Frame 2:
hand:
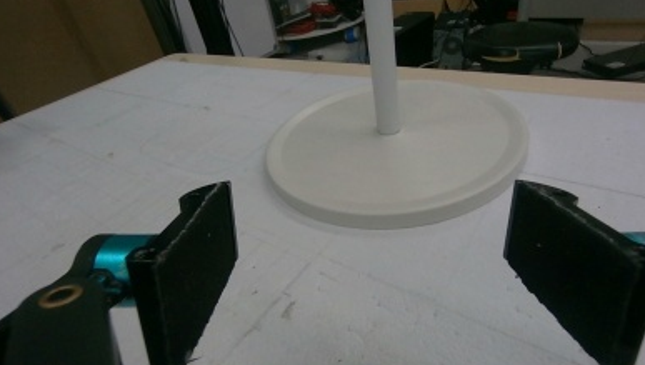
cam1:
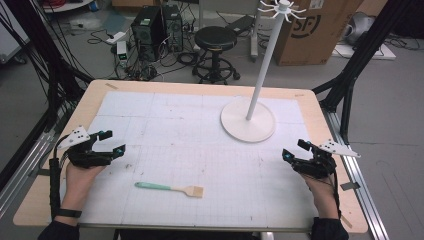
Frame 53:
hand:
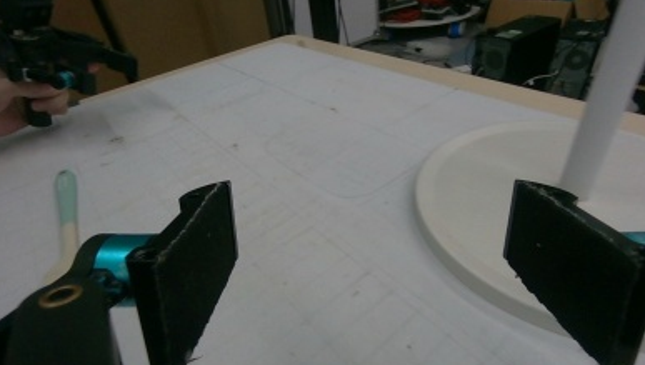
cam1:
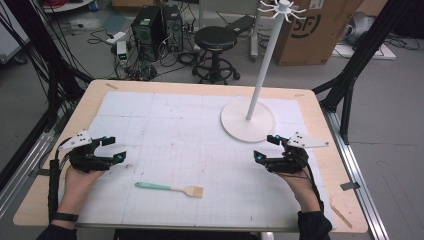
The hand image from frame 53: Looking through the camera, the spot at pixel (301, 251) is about 24.3 cm away.
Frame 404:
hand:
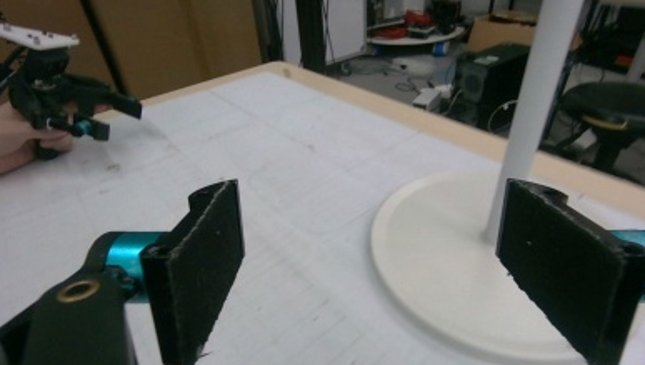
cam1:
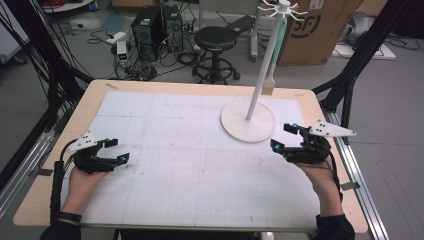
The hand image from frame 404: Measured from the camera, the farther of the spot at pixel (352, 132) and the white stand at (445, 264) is the spot at pixel (352, 132).
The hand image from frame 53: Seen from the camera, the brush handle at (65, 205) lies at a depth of 32.4 cm.
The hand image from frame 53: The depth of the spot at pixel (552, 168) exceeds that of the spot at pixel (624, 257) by 19.5 cm.
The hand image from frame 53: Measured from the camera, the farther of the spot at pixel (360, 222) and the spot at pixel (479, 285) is the spot at pixel (360, 222).
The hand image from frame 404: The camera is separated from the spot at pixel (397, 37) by 291.5 cm.
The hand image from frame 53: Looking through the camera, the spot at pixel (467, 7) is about 293.0 cm away.
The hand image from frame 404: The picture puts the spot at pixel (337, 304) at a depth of 27.2 cm.
